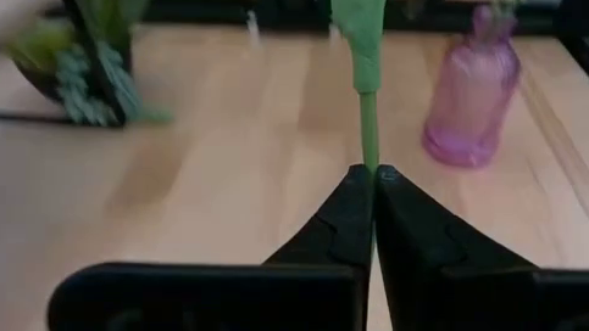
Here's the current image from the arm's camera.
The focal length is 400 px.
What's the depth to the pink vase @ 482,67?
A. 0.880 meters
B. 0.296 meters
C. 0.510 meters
B
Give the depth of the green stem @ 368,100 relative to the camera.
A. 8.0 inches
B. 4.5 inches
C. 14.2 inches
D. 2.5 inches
B
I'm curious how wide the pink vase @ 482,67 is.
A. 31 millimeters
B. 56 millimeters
B
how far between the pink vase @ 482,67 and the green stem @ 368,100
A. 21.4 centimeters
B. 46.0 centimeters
A
